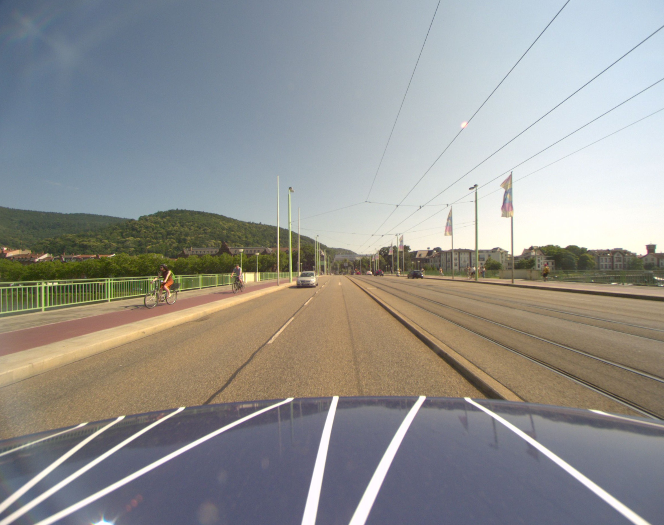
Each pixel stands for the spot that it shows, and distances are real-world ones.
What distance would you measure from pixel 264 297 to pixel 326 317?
823cm

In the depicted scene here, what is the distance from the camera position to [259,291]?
59.5 ft

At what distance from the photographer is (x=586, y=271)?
20.4 m

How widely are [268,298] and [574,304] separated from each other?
49.8 feet

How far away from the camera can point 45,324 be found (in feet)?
24.5

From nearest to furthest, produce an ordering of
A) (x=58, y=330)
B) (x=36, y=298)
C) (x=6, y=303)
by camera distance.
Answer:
(x=58, y=330) → (x=6, y=303) → (x=36, y=298)

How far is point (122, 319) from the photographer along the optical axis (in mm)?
8300

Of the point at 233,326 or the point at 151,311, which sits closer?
the point at 233,326

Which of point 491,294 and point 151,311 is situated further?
point 491,294

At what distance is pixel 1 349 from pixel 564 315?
47.1ft

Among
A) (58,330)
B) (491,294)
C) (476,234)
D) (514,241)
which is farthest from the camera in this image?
(476,234)

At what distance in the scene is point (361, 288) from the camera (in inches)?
779

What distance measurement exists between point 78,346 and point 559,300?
1818 centimetres

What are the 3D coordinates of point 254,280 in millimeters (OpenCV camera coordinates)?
(-9269, 2173, 30762)

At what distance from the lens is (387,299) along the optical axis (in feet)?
41.5

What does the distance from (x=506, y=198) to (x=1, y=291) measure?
98.1 ft

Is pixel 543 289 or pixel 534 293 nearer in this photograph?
pixel 534 293

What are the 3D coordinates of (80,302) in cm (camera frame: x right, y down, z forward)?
(-977, 155, 1012)

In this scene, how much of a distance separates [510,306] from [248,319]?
33.5ft

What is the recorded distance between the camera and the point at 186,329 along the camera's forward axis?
301 inches

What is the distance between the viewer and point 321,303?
12429 millimetres

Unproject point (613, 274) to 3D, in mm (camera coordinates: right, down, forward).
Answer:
(20493, 856, 18301)

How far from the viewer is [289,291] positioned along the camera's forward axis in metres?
20.0
